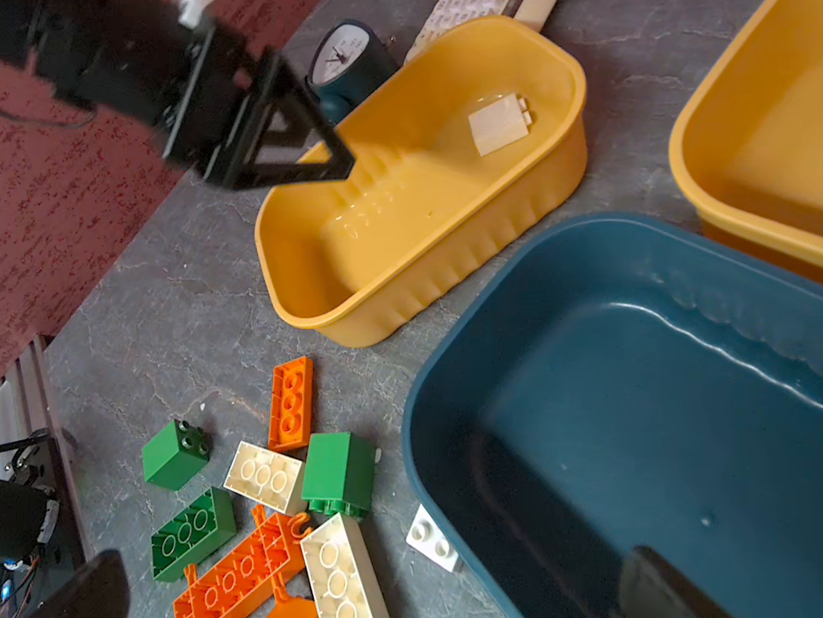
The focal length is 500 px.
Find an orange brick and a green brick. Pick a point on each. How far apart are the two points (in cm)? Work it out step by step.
Orange brick: at (291, 415), depth ≈ 37.3 cm
Green brick: at (196, 534), depth ≈ 36.4 cm
Gap across the image ≈ 10.4 cm
Depth gap = 37.3 - 36.4 = 0.9 cm
Total distance = sqrt(gap across the image^2 + depth gap^2) = sqrt(10.4^2 + 0.9^2) = 10.4 cm
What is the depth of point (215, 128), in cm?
24.0
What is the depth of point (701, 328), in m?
0.253
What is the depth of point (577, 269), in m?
0.273
